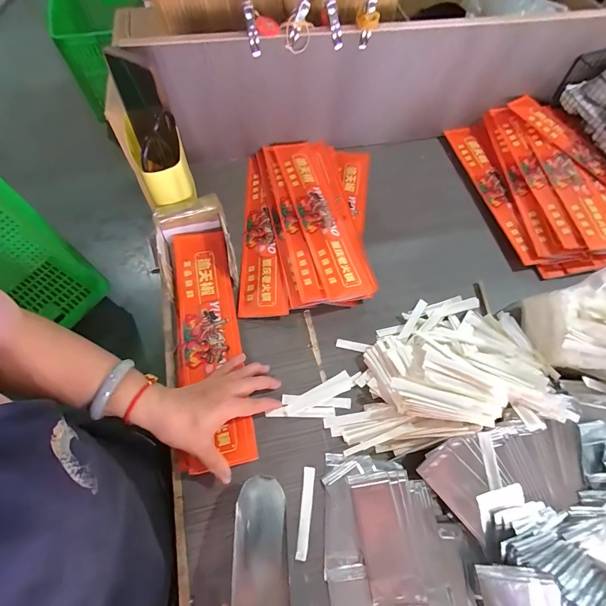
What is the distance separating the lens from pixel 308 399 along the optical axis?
44.4 cm

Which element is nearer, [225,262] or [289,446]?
[289,446]

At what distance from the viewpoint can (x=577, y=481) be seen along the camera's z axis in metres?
0.36

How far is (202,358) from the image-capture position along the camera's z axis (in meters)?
0.45

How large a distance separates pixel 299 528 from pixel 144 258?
116.7cm

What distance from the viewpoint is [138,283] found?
50.64 inches

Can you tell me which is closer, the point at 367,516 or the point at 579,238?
the point at 367,516

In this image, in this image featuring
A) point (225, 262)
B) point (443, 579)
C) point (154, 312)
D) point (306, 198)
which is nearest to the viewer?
point (443, 579)

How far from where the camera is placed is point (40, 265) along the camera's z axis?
3.944ft

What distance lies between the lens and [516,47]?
57.2cm

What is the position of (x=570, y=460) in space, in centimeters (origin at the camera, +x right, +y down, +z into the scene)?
(29.5, 17.4, 36.8)

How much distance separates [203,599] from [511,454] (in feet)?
1.21

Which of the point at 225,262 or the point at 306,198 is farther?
the point at 306,198

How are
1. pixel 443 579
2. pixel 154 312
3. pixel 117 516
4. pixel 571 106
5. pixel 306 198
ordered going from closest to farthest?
pixel 117 516
pixel 443 579
pixel 306 198
pixel 571 106
pixel 154 312

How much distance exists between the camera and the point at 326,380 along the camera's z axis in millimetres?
458

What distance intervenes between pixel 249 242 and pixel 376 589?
482mm

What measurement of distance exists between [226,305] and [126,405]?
0.19m

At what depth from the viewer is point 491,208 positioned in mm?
603

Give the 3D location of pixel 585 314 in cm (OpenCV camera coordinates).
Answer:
(35.0, 1.4, 41.3)

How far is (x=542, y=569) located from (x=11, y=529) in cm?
42.6

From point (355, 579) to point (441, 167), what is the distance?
0.66 meters

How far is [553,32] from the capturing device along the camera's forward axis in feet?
1.86

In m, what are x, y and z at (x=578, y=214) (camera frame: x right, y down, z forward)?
(0.448, -0.144, 0.542)
